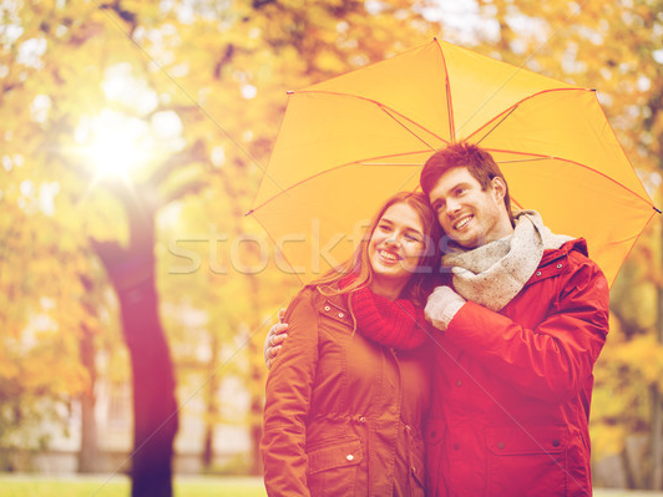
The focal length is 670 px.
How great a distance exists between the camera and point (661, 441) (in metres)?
14.6

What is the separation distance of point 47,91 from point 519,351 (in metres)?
5.58

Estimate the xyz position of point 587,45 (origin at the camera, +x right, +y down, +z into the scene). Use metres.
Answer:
(2.39, -1.90, 6.19)

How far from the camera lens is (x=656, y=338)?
49.7ft

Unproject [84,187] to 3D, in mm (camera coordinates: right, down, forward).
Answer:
(-2816, -695, 7631)

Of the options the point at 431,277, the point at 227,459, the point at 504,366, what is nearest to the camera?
the point at 504,366

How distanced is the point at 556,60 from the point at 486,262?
432 centimetres

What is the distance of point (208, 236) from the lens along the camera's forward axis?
9.55 meters

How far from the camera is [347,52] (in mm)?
6229

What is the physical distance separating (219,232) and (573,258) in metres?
6.98

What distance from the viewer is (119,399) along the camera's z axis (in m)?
32.7

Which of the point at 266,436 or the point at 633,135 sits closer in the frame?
the point at 266,436

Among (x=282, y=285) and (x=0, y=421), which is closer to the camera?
(x=282, y=285)

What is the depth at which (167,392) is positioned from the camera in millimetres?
8324

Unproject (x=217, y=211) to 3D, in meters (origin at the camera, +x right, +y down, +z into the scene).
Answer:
(-1.49, -0.49, 8.75)

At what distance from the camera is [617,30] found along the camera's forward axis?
6.11 metres

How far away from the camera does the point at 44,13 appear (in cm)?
607

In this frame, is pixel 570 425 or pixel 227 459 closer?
pixel 570 425

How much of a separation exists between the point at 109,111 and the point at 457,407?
215 inches

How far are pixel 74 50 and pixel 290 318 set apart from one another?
4.83 m

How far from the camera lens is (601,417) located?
715 inches

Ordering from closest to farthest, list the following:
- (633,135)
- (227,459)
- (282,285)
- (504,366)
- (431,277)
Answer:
(504,366), (431,277), (633,135), (282,285), (227,459)

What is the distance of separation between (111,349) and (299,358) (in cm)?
1768
